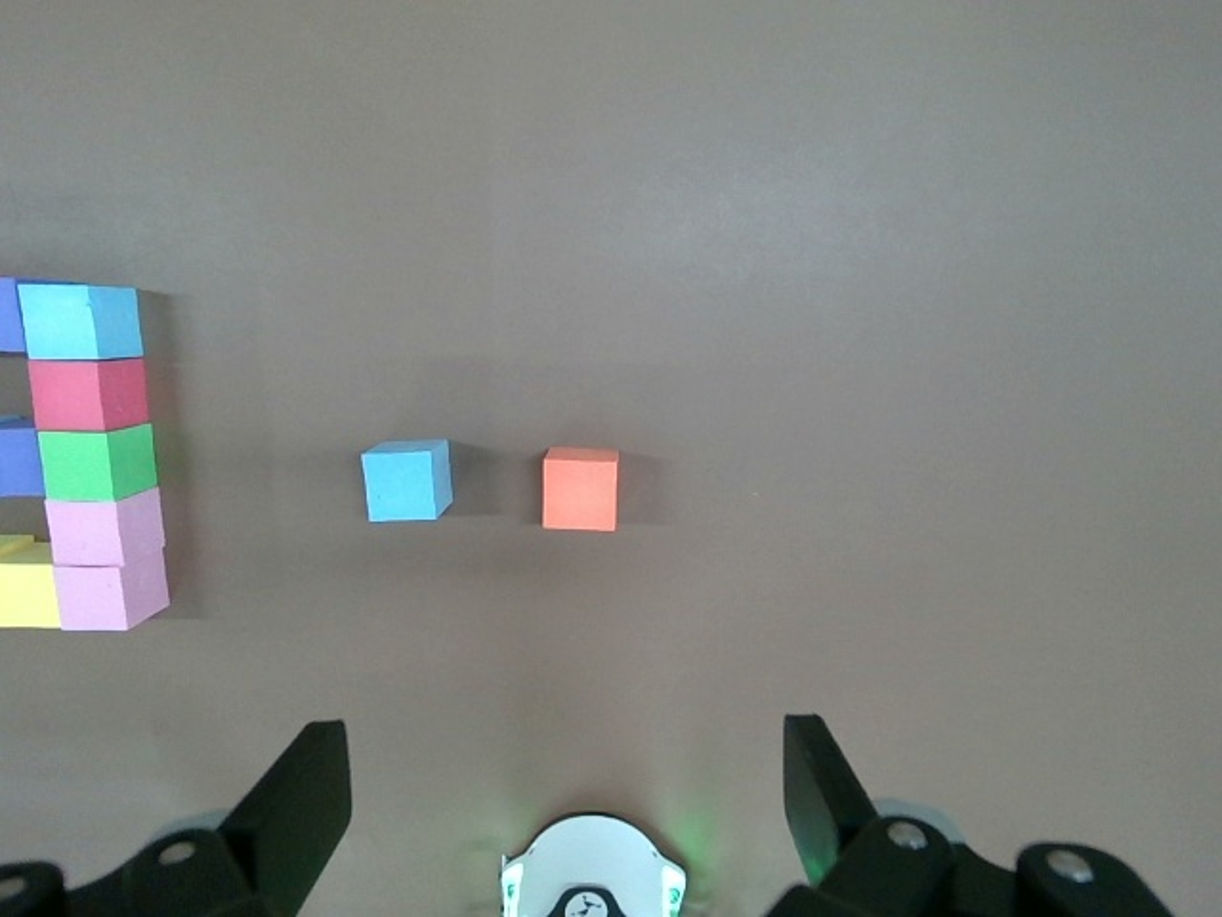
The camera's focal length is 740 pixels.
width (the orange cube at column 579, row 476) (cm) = 6
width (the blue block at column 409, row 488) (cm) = 7
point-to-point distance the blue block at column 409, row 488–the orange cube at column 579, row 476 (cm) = 14
